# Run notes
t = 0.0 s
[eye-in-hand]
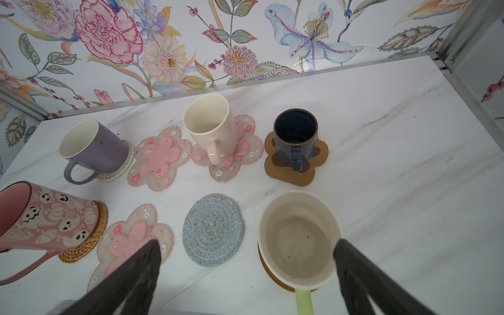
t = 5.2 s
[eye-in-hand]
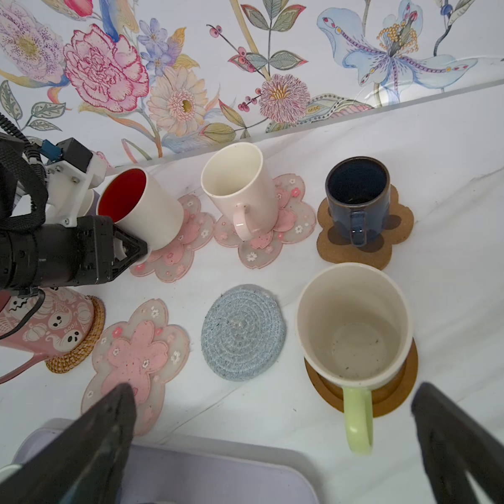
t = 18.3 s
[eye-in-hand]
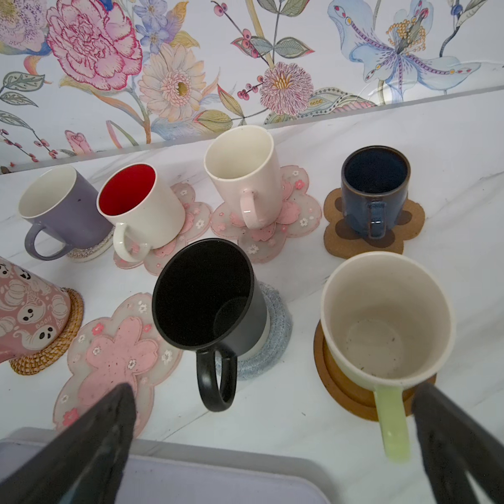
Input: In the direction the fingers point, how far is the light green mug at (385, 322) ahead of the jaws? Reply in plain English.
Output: 14.3 centimetres along the approach axis.
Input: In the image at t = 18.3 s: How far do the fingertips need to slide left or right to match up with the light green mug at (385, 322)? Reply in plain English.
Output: 11.2 centimetres to the right, roughly.
